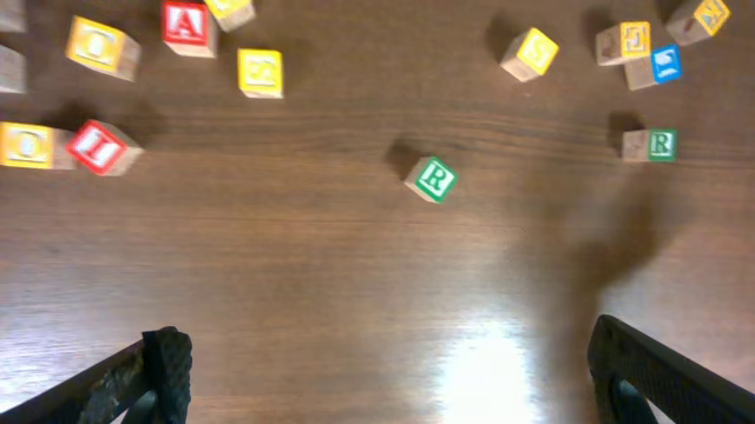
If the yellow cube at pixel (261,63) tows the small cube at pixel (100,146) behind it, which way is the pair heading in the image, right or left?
Right
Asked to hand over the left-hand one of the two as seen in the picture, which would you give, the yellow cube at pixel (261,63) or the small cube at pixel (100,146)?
The small cube
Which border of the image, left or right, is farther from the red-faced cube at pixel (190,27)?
Right
